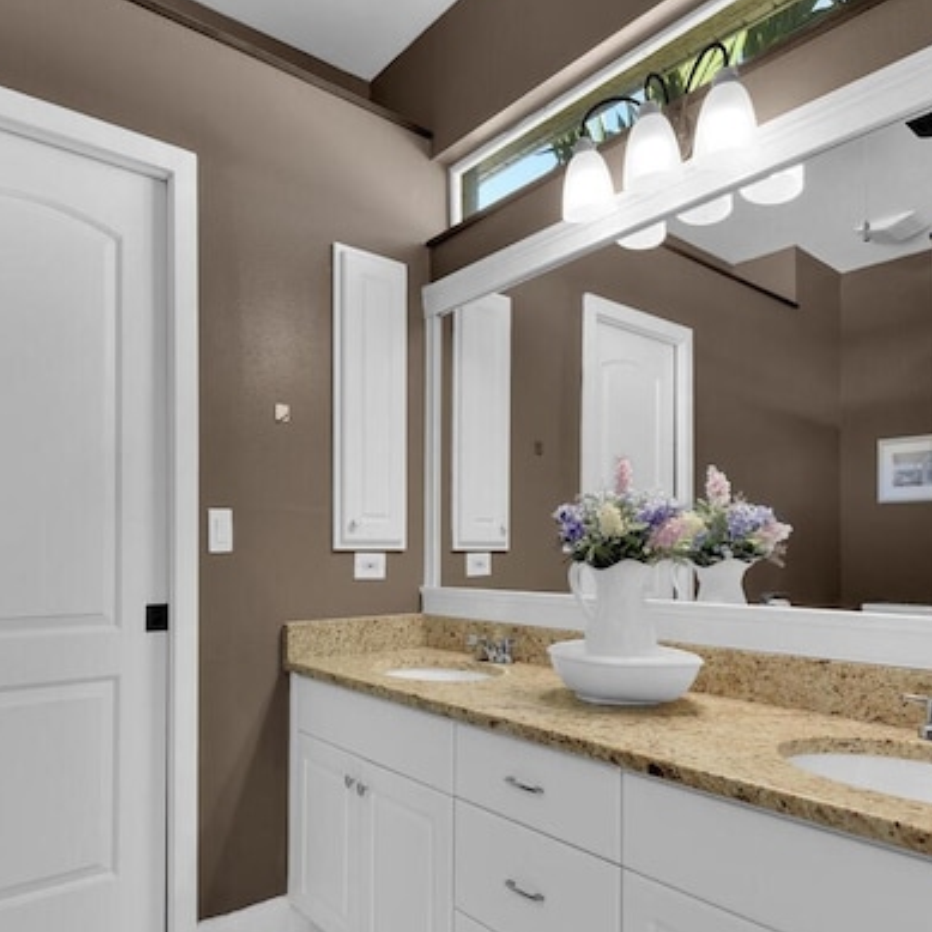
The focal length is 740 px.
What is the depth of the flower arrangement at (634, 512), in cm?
160.9
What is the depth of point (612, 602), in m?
1.612
